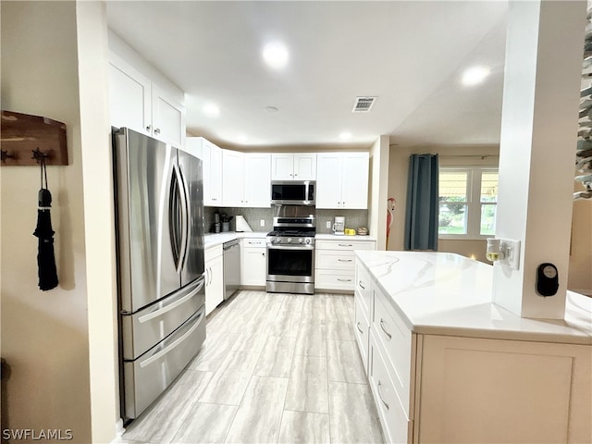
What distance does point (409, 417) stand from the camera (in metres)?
0.89

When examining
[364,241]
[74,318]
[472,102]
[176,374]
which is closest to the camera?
[74,318]

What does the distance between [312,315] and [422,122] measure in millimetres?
2921

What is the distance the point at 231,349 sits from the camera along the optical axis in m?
2.17

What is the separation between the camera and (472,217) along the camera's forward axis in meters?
4.43

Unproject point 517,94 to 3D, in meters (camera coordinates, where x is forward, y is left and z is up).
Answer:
(0.91, -0.88, 0.50)

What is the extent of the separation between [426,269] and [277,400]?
1.38 meters

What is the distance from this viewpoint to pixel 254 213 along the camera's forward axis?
4348 millimetres

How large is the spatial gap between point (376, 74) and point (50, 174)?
217 centimetres

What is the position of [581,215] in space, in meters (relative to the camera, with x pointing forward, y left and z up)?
(3.30, -4.12, 0.10)

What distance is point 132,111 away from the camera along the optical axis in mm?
1558

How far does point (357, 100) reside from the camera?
2.26m

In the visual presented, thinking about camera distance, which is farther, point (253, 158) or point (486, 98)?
point (253, 158)

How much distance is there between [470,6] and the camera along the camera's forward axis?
3.93ft

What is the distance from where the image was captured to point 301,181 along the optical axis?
152 inches

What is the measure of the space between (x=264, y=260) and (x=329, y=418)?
8.07 feet

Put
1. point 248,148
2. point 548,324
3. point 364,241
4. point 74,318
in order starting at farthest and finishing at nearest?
point 248,148
point 364,241
point 74,318
point 548,324

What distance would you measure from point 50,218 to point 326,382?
6.54ft

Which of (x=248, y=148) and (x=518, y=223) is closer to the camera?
(x=518, y=223)

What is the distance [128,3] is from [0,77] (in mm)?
713

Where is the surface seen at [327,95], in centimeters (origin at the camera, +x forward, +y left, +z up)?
(218, -30, 120)

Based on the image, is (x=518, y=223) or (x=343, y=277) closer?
(x=518, y=223)

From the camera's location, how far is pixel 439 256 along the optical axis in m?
2.03
